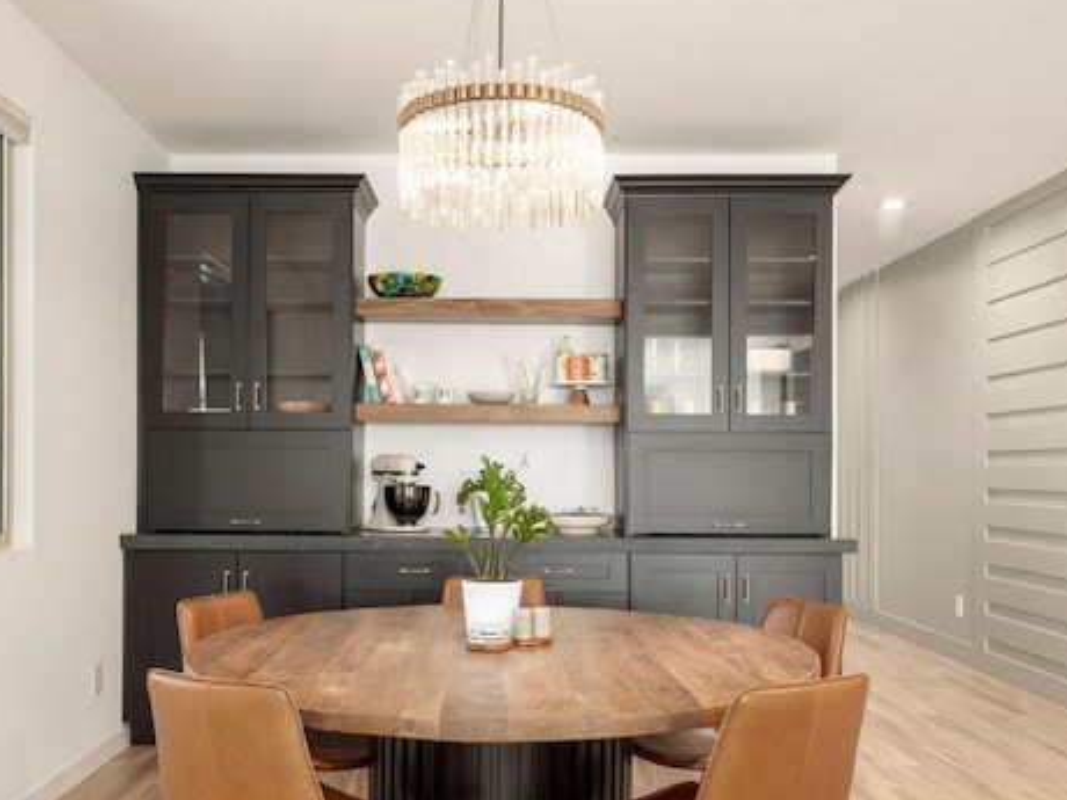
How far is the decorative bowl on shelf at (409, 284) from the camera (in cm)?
404.7
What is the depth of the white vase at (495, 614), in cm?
213.5
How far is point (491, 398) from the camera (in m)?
4.10
